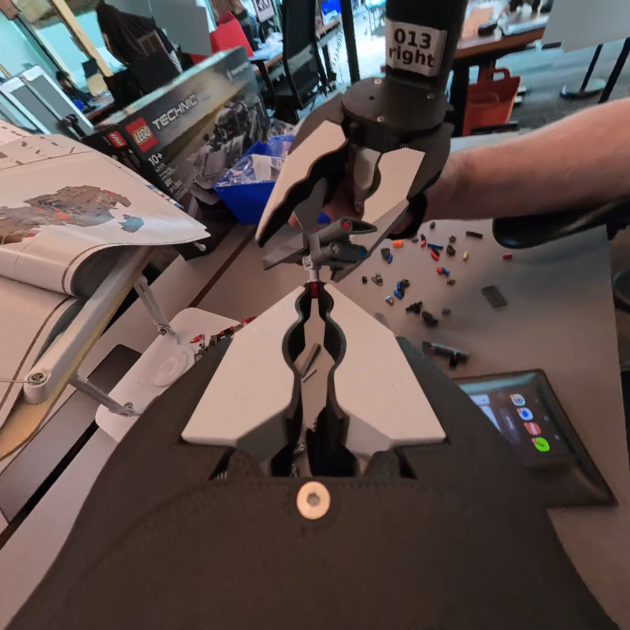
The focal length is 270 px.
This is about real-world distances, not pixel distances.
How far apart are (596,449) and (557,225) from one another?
0.731 feet

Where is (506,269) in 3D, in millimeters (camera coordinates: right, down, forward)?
(261, -61, 365)

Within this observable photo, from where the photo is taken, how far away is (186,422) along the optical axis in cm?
6.7

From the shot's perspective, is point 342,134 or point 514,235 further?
point 514,235

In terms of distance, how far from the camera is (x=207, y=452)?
6.1cm

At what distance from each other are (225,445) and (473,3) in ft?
8.471

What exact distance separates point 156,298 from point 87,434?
26.7cm

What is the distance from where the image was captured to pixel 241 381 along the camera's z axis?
0.078 m

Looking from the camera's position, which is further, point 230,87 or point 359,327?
point 230,87

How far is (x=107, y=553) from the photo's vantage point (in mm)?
43

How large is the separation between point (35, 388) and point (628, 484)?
488 mm

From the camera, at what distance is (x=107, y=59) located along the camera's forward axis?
16.228ft

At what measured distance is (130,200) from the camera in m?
0.374

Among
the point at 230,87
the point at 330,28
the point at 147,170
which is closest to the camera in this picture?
the point at 147,170

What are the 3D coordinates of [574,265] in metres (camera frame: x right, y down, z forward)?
(0.330, -0.062, 0.341)

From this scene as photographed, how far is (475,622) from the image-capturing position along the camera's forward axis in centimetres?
3.7

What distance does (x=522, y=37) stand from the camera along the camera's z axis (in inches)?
42.49

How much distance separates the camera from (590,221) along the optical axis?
275 millimetres

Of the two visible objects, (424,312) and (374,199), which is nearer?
(374,199)

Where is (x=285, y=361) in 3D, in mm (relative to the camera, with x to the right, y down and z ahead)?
(-9, 15, 85)

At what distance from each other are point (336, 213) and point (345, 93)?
82 mm

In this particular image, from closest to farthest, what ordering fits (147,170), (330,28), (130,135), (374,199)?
(374,199), (130,135), (147,170), (330,28)

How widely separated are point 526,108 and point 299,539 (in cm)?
297.6
